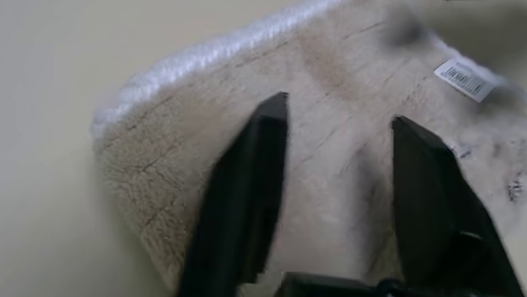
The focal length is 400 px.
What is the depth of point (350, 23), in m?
0.221
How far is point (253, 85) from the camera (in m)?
0.180
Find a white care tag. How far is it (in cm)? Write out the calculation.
Position in the image: (454, 72)
Edge pixels: (443, 65), (487, 94)
Size in the image = √((487 − 443)² + (94 − 65)²) = 53 px
Physical size ≈ 2.7 cm
Depth = focal length × physical size / size in the image = 400 × 2.7 / 53 = 20.4 cm
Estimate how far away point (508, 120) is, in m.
0.199
